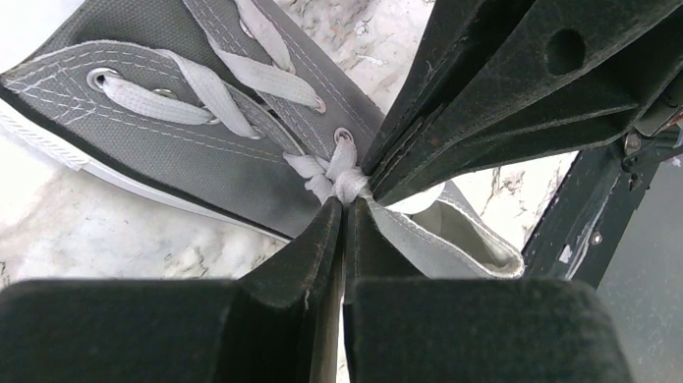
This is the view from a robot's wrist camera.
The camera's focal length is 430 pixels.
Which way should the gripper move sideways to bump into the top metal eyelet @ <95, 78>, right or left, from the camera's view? left
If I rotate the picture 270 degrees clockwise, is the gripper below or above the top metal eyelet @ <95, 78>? above
